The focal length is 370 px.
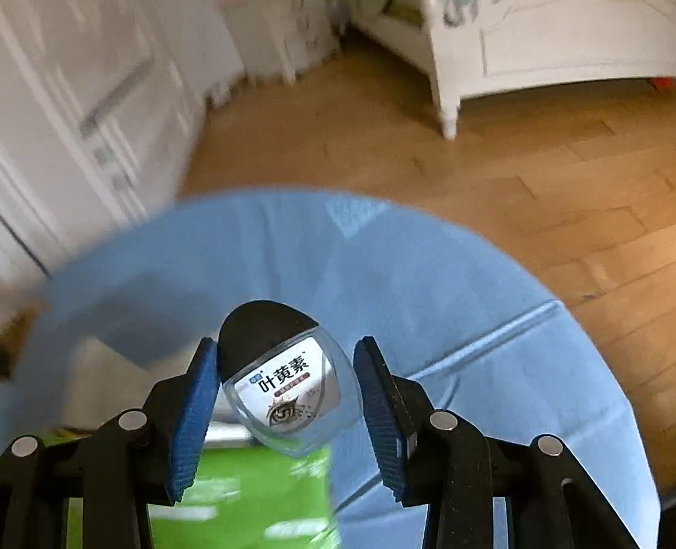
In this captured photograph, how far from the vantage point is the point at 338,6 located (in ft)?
7.27

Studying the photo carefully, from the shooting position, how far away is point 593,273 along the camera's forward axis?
0.83 metres

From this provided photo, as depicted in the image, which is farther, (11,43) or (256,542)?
(11,43)

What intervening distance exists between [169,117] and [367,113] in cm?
90.2

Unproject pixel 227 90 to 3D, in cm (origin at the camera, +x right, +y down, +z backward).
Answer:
(-71.9, -125.8, -224.3)

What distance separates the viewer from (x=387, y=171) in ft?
4.29

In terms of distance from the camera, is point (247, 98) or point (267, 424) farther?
point (247, 98)

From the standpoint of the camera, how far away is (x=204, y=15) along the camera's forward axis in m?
1.93

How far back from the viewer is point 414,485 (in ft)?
0.22

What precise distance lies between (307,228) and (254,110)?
2026mm

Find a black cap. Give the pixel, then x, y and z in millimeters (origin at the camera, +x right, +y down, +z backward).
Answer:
(264, 335), at (-23, 19, -115)

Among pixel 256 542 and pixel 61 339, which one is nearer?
pixel 256 542

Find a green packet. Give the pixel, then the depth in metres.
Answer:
(250, 511), 0.132 metres

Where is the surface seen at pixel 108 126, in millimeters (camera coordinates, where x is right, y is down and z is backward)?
(-666, -442, -886)

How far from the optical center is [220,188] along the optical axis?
1.51 m

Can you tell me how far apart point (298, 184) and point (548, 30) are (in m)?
1.20

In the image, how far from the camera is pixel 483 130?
4.403ft

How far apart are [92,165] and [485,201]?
1.20 m

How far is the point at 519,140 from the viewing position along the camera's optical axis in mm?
1256
